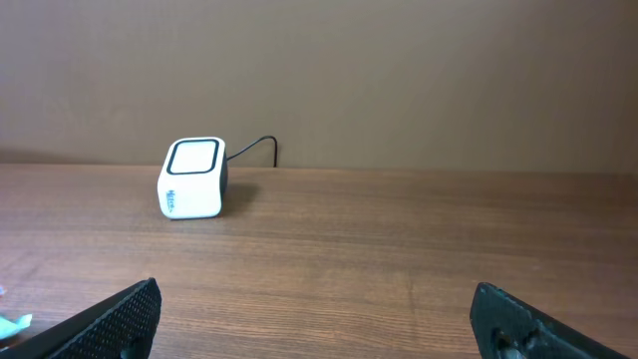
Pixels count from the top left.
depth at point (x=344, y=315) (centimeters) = 31.7
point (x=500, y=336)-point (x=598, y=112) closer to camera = point (x=500, y=336)
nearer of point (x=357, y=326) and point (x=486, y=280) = point (x=357, y=326)
